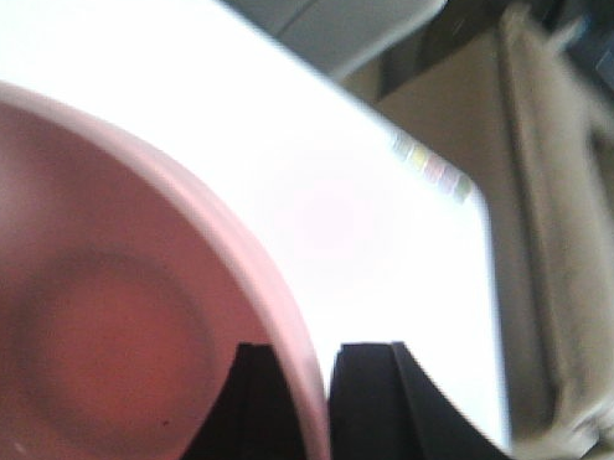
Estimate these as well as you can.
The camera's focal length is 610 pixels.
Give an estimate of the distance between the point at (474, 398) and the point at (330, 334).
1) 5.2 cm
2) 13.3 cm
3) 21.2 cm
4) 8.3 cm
3

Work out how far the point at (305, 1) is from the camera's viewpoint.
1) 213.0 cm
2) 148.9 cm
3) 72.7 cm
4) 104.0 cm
4

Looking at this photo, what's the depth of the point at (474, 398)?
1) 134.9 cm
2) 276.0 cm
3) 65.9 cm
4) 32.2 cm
3

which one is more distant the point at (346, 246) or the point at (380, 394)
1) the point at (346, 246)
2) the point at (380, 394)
1

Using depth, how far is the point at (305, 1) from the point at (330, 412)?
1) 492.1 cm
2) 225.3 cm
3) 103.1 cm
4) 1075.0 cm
3

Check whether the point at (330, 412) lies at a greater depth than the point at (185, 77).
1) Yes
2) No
2

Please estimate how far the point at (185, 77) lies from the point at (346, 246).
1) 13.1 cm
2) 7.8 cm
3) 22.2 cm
3

